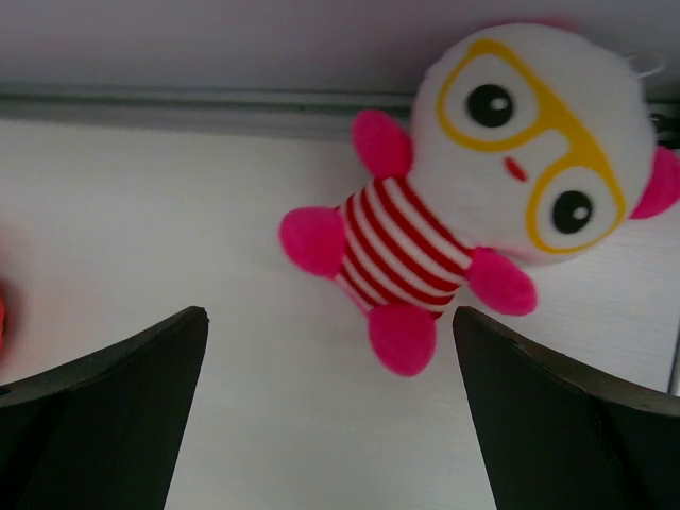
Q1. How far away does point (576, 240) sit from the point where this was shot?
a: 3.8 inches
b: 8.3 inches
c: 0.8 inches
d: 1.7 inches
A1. b

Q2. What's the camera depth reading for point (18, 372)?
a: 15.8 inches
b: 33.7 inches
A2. a

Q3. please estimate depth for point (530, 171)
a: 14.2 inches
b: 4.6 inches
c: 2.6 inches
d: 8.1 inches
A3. d

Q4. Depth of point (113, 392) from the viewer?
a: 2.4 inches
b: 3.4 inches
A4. b

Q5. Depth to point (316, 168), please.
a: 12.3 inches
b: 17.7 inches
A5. a

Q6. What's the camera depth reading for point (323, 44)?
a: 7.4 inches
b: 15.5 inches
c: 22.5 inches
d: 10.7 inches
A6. d

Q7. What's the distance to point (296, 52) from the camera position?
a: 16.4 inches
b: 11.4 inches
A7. b

